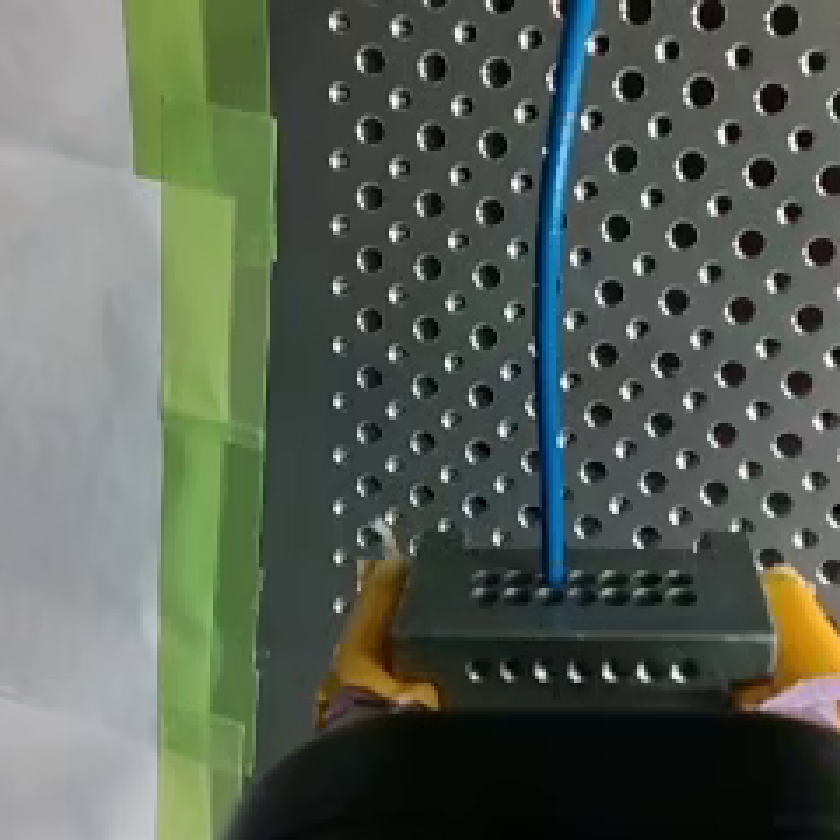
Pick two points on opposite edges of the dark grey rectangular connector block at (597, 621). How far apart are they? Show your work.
Real size: about 4.0 cm
Endpoints: (397, 621), (768, 621)
Size in pixels = 768 - 397 = 371 px
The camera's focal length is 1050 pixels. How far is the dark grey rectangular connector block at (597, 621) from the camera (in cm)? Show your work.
Distance from the camera = focal length * real size / size in pixels = 1050 * 4.0 / 371 = 11.3 cm
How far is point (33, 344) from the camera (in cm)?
39.2
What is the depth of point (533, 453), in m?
0.351
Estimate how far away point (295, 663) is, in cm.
40.5
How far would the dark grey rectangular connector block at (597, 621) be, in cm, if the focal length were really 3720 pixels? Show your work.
Distance from the camera = focal length * real size / size in pixels = 3720 * 4.0 / 371 = 40.1 cm
